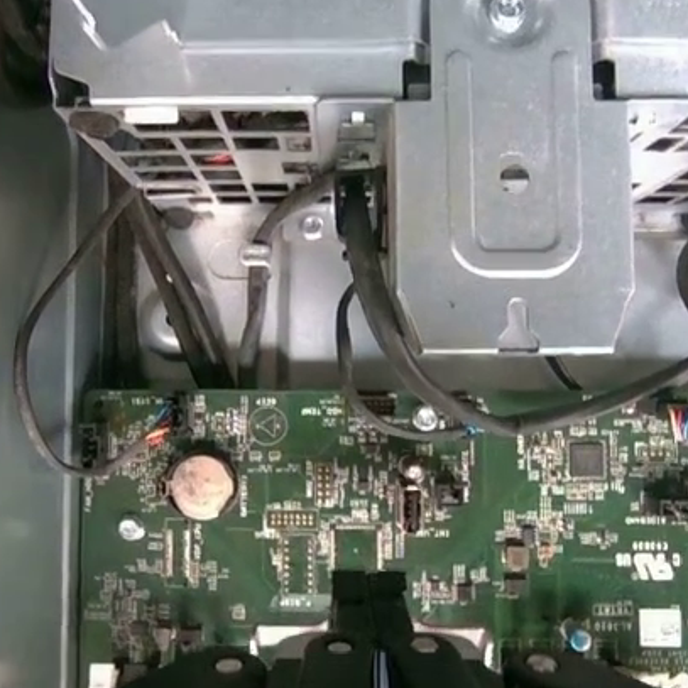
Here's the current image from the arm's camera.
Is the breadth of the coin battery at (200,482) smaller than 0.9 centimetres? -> No
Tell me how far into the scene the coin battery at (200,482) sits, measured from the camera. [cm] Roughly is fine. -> 21
